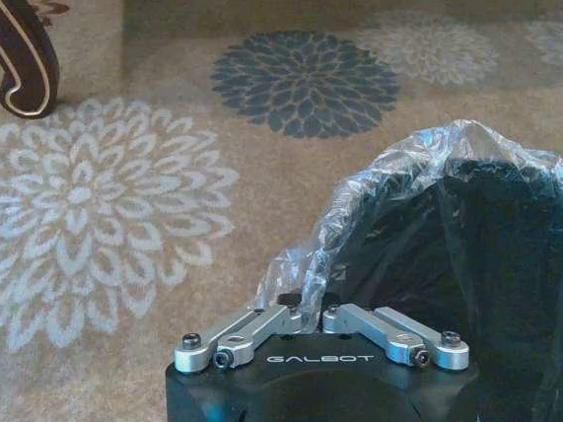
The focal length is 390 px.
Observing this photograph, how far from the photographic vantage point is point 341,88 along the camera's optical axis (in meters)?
0.77

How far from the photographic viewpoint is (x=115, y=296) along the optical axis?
18.67 inches

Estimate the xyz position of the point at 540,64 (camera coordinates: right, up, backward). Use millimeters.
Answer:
(601, 339, -883)

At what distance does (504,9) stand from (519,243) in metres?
1.11

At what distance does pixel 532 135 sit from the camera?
2.370ft

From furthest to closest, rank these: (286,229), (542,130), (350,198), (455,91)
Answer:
(455,91)
(542,130)
(286,229)
(350,198)

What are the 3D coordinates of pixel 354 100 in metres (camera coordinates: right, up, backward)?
(0.141, 0.215, -0.749)

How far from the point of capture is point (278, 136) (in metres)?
0.67

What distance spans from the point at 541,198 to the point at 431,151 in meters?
0.07

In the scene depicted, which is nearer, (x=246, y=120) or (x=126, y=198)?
(x=126, y=198)

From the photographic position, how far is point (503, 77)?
0.84 meters

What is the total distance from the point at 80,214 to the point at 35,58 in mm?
255

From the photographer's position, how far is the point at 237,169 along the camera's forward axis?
618 millimetres

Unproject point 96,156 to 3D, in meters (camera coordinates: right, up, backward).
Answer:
(-0.291, 0.086, -0.614)

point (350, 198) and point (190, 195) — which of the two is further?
point (190, 195)

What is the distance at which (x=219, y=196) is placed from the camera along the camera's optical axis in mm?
580

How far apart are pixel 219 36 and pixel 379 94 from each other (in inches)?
14.77

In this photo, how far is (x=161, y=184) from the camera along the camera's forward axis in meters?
0.59

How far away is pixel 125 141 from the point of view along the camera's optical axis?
2.094ft

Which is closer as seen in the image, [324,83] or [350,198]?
[350,198]

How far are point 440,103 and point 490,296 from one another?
623mm

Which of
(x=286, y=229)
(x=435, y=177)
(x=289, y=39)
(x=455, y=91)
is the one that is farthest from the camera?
(x=289, y=39)

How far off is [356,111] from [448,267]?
54.4 centimetres
